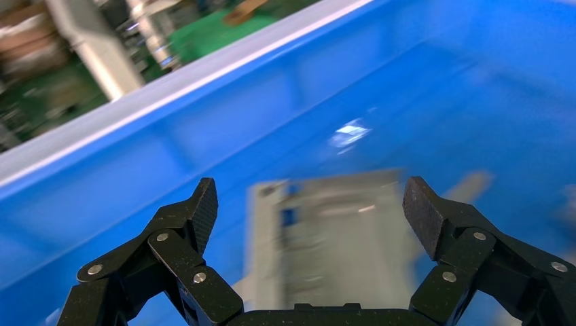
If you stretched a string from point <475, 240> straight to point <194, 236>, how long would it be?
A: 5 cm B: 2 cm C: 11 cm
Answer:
C: 11 cm
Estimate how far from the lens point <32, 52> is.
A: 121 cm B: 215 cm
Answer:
B: 215 cm
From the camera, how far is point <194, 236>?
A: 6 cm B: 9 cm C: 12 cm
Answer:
C: 12 cm
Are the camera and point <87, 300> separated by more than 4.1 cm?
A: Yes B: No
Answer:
A: Yes
